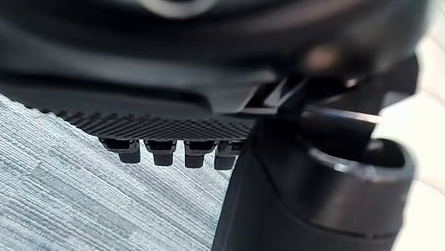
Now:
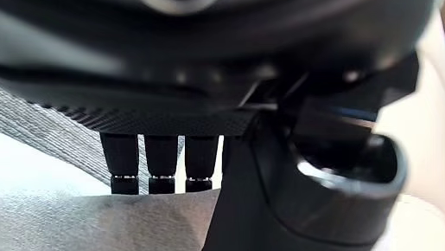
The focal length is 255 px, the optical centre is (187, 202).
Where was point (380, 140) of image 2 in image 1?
on the gripper
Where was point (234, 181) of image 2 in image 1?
on the gripper
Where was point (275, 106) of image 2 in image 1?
on the gripper
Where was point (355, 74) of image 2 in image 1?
on the gripper
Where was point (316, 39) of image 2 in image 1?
on the gripper
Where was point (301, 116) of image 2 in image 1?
on the gripper
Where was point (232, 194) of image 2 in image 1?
on the gripper
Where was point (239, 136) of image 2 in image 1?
on the gripper
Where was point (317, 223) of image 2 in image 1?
on the gripper
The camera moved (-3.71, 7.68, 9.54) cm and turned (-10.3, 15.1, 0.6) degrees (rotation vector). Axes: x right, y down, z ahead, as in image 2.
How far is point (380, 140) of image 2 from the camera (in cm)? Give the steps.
Match in image 1: it moves with the camera, so can't triangulate
Estimated depth ≈ 5.1 cm
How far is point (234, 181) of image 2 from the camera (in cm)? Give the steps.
Match in image 1: it moves with the camera, so can't triangulate
Estimated depth ≈ 6.3 cm
